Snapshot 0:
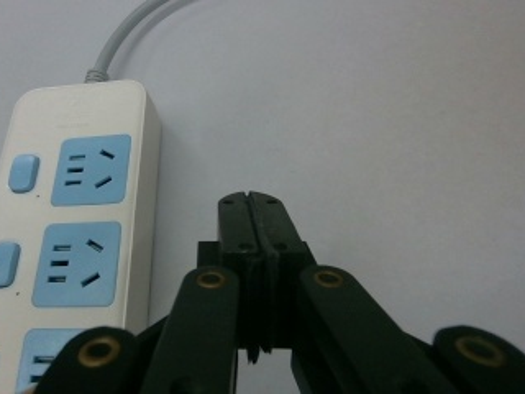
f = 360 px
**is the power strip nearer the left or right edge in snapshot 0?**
left

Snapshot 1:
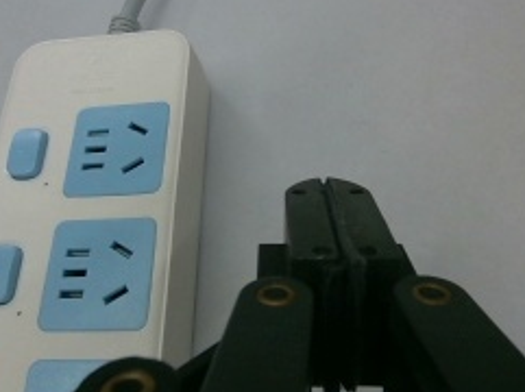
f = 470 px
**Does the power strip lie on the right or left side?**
left

